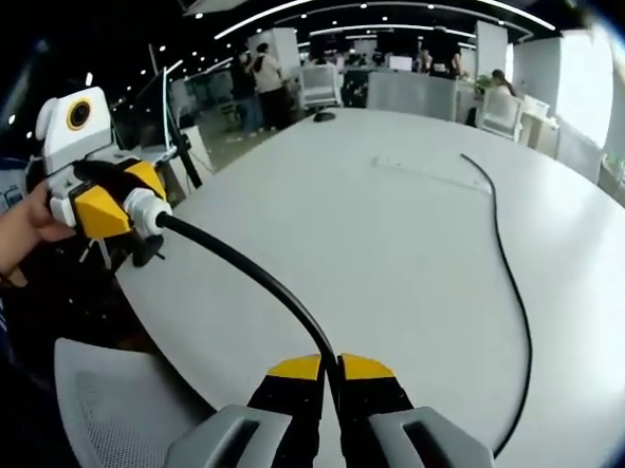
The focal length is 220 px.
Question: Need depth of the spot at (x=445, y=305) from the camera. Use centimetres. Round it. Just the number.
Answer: 24

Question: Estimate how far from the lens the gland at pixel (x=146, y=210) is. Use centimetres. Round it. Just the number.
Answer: 9

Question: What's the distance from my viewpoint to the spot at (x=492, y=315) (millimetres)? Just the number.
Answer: 209

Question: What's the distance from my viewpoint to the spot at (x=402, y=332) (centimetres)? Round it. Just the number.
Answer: 23

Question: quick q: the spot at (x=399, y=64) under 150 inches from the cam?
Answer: yes

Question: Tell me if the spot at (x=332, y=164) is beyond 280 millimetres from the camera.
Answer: yes

